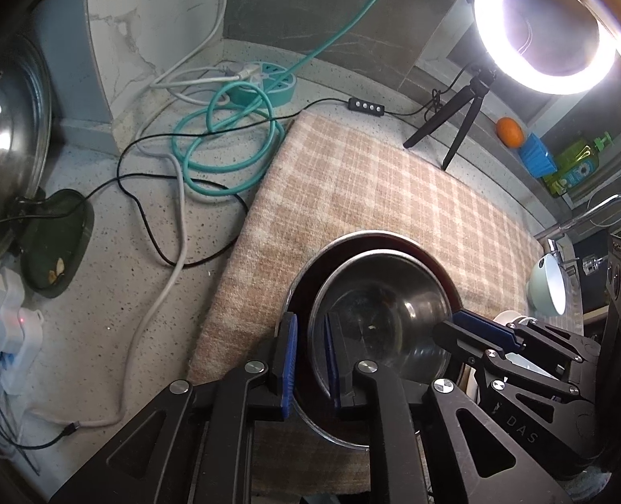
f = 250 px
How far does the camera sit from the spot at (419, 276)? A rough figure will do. 16 centimetres.
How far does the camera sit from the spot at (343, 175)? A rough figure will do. 27 centimetres.
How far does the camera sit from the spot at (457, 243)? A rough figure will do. 28 centimetres.
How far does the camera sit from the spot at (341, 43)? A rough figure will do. 31 centimetres.
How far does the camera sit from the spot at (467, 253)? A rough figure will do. 28 centimetres.
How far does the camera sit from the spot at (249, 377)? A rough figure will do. 7 centimetres.
